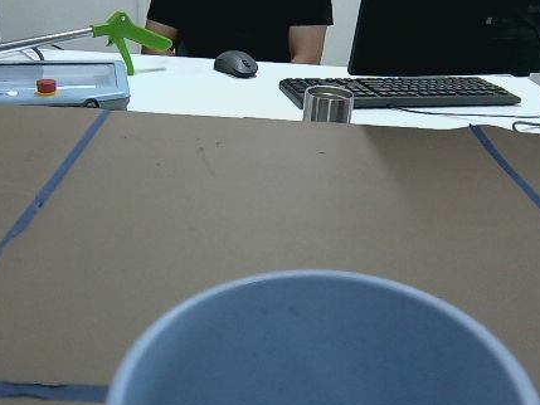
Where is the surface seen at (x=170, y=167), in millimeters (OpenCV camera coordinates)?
(-86, -30, 500)

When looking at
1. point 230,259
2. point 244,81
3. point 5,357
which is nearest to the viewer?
point 5,357

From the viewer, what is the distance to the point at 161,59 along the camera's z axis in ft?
4.07

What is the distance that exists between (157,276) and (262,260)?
0.223ft

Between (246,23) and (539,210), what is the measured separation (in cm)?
112.3

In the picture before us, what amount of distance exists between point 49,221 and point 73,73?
669mm

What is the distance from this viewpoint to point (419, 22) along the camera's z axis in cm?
67.7

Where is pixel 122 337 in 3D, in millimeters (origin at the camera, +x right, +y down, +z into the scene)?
(-77, 70, 305)

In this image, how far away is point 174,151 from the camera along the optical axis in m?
0.53

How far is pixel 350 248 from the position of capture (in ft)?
1.32

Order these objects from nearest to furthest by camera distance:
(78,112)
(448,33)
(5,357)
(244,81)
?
(5,357)
(78,112)
(448,33)
(244,81)

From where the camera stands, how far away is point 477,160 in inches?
22.31

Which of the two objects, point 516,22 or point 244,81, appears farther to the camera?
point 244,81

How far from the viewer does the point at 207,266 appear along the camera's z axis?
37.1 centimetres

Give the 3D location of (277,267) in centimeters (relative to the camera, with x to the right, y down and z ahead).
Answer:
(0.5, 4.1, 37.5)

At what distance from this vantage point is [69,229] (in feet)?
1.30

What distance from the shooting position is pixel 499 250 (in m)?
0.41

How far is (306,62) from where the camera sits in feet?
4.83

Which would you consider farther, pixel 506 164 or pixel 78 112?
pixel 78 112

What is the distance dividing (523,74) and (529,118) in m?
0.28

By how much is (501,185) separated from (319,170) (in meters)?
0.16

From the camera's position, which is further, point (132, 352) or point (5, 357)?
point (5, 357)

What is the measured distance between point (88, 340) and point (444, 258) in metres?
0.24
